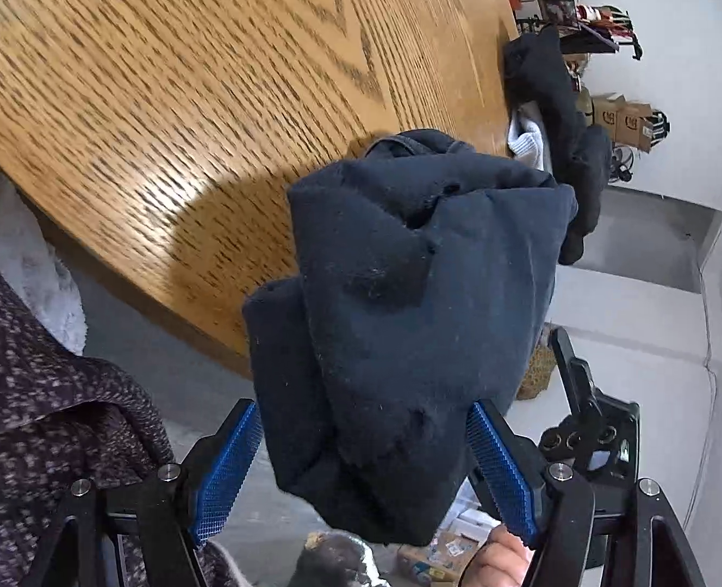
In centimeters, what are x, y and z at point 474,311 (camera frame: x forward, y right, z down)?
(10.1, 3.6, 0.6)

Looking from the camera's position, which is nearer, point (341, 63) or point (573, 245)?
point (341, 63)

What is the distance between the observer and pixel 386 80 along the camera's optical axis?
14.7 cm

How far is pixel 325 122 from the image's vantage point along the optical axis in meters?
0.120

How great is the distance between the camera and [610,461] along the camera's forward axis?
14.3 cm

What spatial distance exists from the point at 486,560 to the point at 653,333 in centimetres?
396.5

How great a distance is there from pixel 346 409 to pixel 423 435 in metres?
0.026

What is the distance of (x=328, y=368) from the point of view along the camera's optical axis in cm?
8.9

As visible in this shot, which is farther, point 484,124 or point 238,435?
point 484,124

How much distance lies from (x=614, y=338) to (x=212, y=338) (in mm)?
3941

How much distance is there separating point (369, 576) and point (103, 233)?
3.484 ft

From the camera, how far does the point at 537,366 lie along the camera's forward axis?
2.889 meters

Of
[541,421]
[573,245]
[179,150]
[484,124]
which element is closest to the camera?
[179,150]

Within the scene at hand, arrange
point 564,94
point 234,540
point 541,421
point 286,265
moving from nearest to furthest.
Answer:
point 286,265 < point 564,94 < point 234,540 < point 541,421

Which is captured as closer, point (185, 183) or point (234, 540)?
point (185, 183)

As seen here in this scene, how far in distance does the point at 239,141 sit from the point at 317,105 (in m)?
0.040

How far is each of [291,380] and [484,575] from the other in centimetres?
18.1

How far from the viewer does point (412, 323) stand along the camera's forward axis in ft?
0.315

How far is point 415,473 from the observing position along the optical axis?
0.095 metres

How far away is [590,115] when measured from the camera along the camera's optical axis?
1893 mm

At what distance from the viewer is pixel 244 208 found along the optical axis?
9.9cm

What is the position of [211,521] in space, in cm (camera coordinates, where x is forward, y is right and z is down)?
(6.0, -3.6, 5.3)

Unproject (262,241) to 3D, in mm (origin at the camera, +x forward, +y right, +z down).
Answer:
(107, -33, -18)
